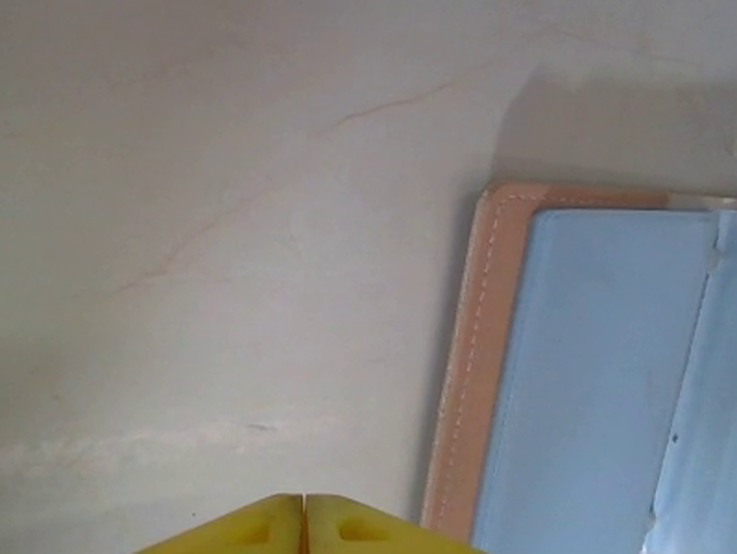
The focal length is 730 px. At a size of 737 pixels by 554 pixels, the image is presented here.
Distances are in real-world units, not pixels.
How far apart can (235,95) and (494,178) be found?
0.189 feet

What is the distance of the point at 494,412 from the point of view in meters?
0.155

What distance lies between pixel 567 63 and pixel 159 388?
102 millimetres

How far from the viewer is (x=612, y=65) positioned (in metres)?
0.157

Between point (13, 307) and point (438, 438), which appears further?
point (438, 438)

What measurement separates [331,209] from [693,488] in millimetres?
133

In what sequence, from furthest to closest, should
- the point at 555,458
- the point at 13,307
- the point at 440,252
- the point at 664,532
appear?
the point at 664,532 > the point at 555,458 > the point at 440,252 > the point at 13,307

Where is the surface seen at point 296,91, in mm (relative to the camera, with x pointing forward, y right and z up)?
(118, -12, 30)

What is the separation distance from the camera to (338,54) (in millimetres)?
120

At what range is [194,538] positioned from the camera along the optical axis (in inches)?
3.04

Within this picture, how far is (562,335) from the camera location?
15.6cm

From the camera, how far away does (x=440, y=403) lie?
15.3 centimetres

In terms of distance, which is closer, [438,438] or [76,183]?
[76,183]

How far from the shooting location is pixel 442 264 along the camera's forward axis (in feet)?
0.473

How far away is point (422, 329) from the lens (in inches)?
5.75

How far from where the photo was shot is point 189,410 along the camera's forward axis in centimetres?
12.2

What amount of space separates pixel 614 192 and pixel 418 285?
0.054 meters

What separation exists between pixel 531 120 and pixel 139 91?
3.13 inches

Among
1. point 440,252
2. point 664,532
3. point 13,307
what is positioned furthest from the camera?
point 664,532

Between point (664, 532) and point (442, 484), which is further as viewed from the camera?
point (664, 532)

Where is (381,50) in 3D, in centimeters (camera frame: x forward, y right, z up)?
(12.5, 0.2, 3.9)

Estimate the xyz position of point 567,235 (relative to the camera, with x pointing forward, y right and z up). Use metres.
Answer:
(0.151, 0.040, 0.008)

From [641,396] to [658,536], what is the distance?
0.046 m
